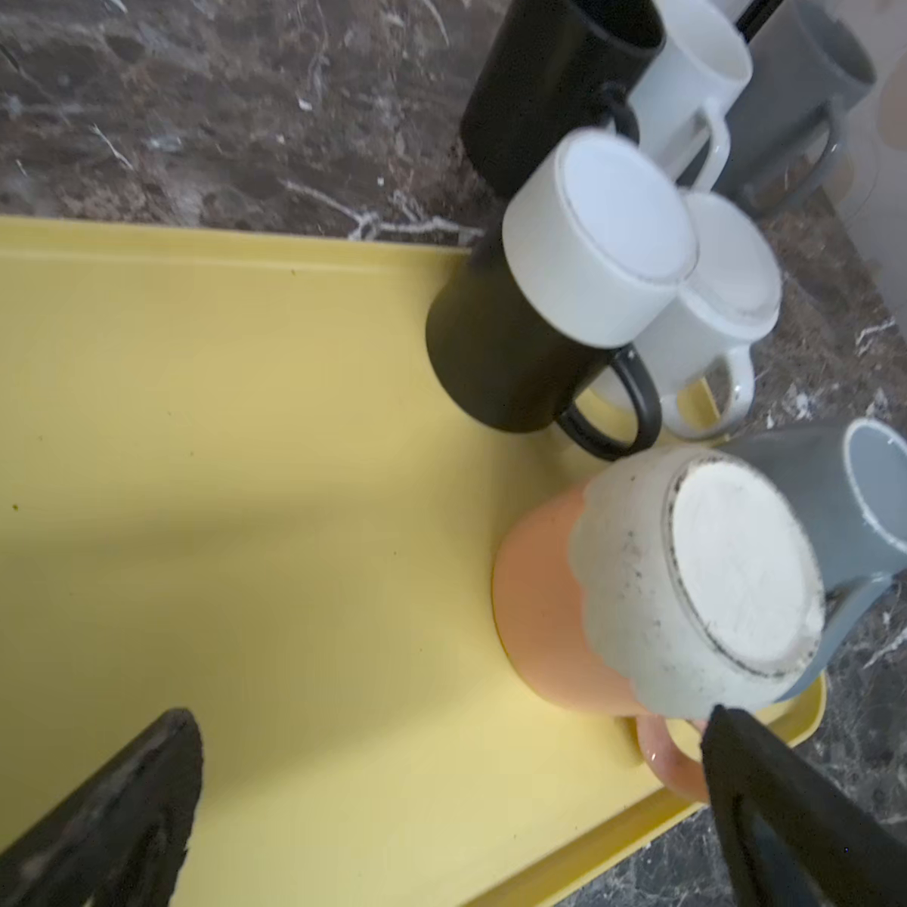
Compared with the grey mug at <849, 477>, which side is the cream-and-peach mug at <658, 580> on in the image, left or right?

left

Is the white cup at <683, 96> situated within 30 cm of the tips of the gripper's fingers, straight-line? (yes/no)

no

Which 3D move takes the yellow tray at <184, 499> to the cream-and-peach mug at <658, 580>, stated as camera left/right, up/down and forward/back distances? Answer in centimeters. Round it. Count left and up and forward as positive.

[-16, -2, -4]

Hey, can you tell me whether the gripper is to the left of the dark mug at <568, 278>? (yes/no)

yes

